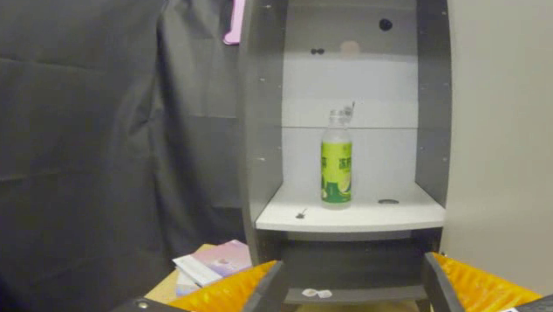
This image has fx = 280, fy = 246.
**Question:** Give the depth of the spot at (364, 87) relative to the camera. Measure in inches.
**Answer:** About 28.2 in from the camera.

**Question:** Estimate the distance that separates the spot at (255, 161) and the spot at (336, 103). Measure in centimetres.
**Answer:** That's roughly 33.2 cm.

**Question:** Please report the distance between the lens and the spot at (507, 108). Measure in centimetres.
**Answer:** Approximately 26.0 cm.

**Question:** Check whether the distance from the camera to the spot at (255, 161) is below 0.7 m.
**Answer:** Yes.

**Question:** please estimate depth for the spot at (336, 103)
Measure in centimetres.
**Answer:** It's 74.0 cm away.

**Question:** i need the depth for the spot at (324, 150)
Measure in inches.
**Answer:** 22.8 in, roughly.

